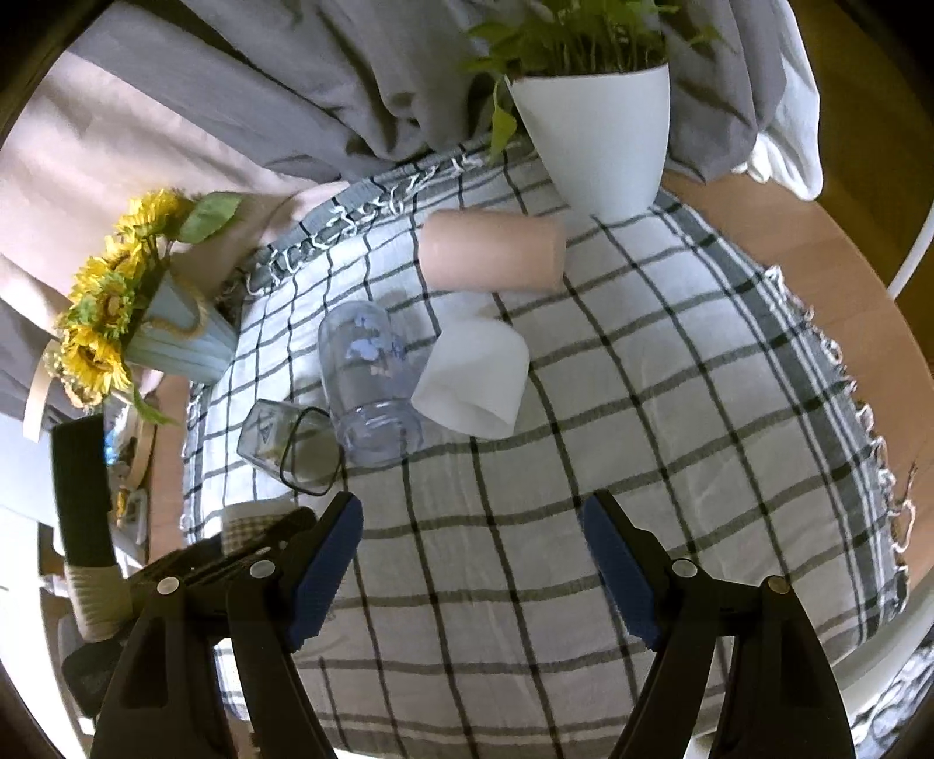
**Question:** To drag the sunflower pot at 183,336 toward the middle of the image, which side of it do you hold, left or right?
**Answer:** right

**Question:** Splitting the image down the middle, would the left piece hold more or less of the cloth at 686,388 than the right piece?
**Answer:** less

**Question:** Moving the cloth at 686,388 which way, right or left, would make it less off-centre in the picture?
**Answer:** left

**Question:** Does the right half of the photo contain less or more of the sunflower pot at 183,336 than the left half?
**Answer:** less

